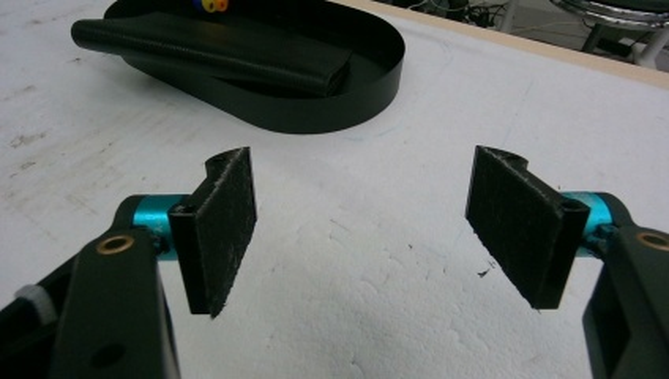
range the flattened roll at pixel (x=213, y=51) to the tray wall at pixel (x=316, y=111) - 3 in
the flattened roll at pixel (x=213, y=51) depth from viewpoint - 9 in
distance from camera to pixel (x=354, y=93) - 9 in
